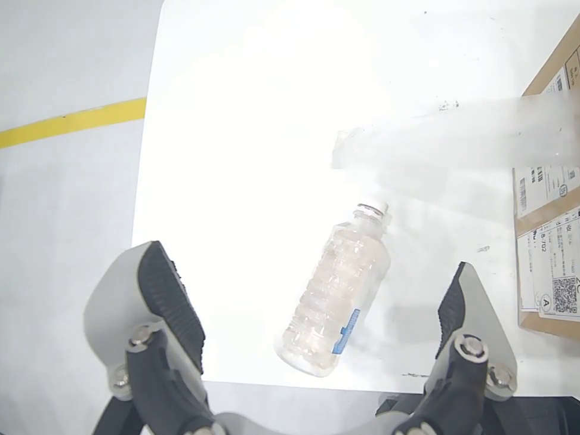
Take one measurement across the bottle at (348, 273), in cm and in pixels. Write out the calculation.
True size ≈ 17.1 cm
Edges: (302, 371), (382, 203)
Size in the image = sqrt((382 - 302)^2 + (371 - 203)^2) = 186 px
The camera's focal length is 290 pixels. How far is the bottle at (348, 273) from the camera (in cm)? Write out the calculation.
Distance from the camera = focal length * true size / size in the image = 290 * 17.1 / 186 = 26.7 cm
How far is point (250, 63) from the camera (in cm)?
38.4
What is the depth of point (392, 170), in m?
0.328
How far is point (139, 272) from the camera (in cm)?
8.3
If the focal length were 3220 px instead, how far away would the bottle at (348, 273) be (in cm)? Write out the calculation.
Distance from the camera = focal length * true size / size in the image = 3220 * 17.1 / 186 = 296.0 cm
